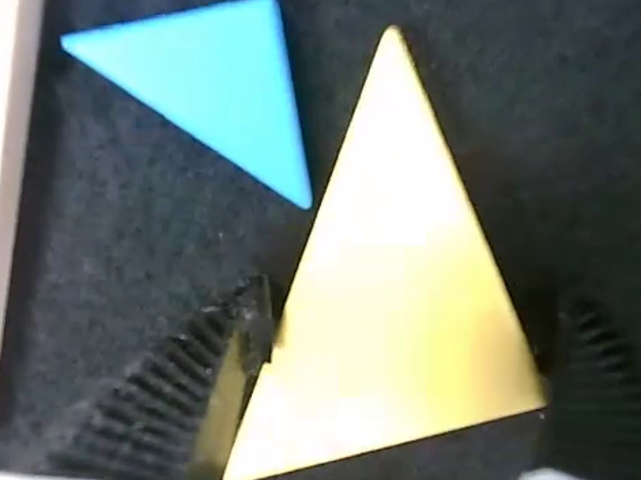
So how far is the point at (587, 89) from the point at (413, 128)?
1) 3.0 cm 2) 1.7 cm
1)

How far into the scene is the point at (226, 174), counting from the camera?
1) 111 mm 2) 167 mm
1)

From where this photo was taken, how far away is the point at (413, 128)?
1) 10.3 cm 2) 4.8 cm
1)

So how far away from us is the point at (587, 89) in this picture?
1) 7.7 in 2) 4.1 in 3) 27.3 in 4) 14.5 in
2)

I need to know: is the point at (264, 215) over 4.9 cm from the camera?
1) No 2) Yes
2)

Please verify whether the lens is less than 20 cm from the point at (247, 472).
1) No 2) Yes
2)

